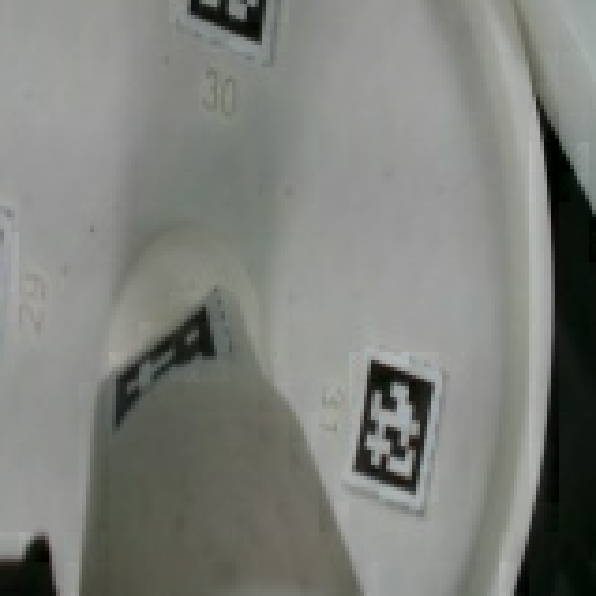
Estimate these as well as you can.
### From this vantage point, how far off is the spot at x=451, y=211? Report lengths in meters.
0.170 metres

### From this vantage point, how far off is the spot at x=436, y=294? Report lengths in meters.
0.173 metres

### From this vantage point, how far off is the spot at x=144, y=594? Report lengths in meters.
0.066 metres

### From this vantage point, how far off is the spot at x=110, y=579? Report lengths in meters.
0.072 metres

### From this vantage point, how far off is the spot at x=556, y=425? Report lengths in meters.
0.188 metres

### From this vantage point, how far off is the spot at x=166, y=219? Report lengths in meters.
0.159 metres

